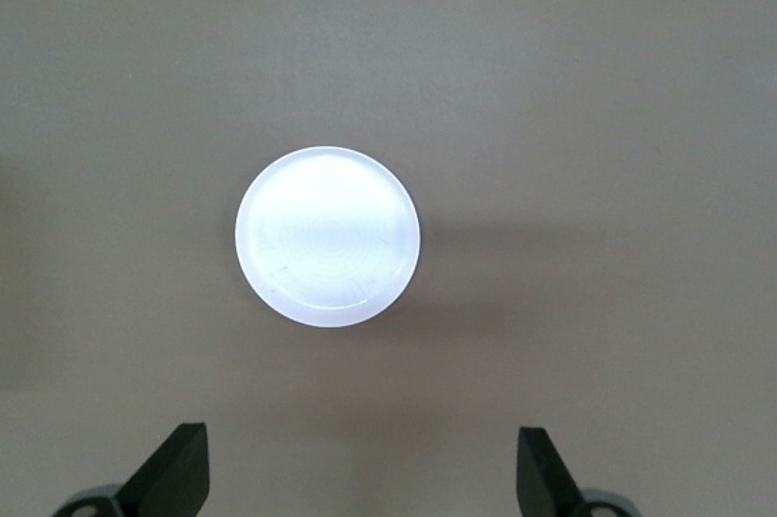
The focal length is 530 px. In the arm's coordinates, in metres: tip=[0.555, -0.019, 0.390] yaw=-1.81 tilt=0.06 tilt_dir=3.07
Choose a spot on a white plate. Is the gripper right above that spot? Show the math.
White plate: pixel (328, 236)
Going straight down, the gripper lands at: (384, 241)
Offset right in the picture ≈ -0.057 m
Offset up in the picture ≈ 0.005 m
Picture right, in the arm's axes = (cos(yaw), sin(yaw)) = (cos(-1.81), sin(-1.81)) = (-0.237, -0.972)
Picture up, in the arm's axes = (-sin(yaw), cos(yaw)) = (0.972, -0.237)
Move = offset right * picture right + offset up * picture up = -0.057 * (-0.237, -0.972) + 0.005 * (0.972, -0.237) = (0.018, 0.054) m
New position = tip + move = (0.555, -0.019) + (0.018, 0.054) = (0.573, 0.035) m
Distance to move = sqrt(0.018^2 + 0.054^2) = 0.057 m
Lined up (within 0.02 m)? 0.057 >= 0.02, so no
